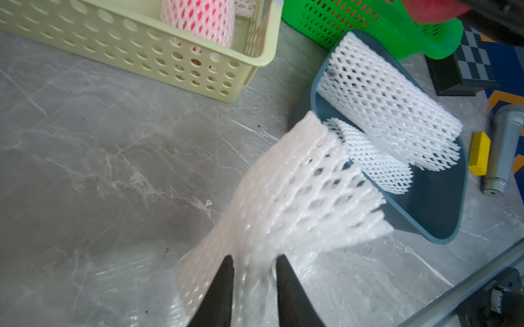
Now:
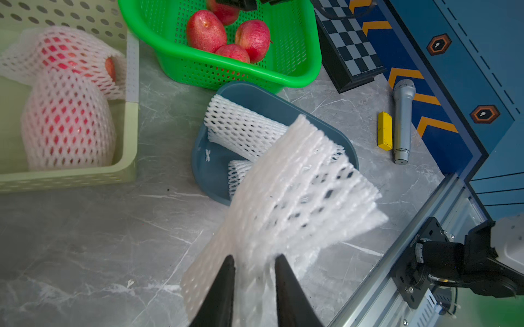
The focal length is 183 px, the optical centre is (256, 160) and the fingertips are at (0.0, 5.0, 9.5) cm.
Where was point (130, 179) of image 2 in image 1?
[230, 100]
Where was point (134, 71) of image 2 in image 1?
out of view
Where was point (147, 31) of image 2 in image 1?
out of view
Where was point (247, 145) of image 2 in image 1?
[364, 102]
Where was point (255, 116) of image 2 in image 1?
[390, 68]
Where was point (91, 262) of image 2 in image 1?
[179, 166]
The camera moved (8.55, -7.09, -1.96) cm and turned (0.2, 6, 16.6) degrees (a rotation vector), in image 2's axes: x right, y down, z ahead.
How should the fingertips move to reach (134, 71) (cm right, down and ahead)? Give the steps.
Same point in image 1: out of view, so can't triangulate
Depth by eye ≈ 18.7 cm
Right of the camera ≈ -12.4 cm
Down from the camera ≈ -8.5 cm
From the fingertips = (right, down, depth) - fingertips = (-12.4, -8.5, 18.7) - (0.0, 5.0, 9.5) = (-12.4, -13.5, 9.2) cm
Between the fingers? no
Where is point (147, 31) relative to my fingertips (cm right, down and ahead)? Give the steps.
Same point in image 1: out of view, so can't triangulate
Depth by eye ≈ 19.3 cm
Right of the camera ≈ -11.5 cm
Down from the camera ≈ -12.8 cm
From the fingertips = (right, down, depth) - fingertips = (-11.5, -12.8, 19.3) - (0.0, 5.0, 9.5) = (-11.5, -17.8, 9.8) cm
Between the fingers? no
